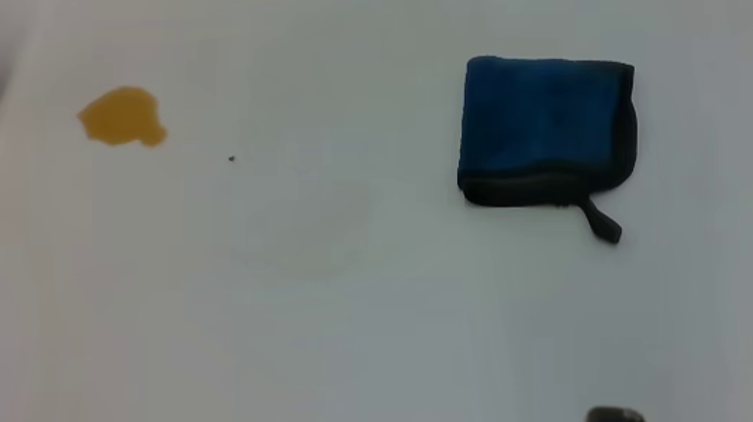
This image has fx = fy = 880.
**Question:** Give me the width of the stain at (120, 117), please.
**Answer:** ~56mm.

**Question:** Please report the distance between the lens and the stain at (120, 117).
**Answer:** ~616mm.

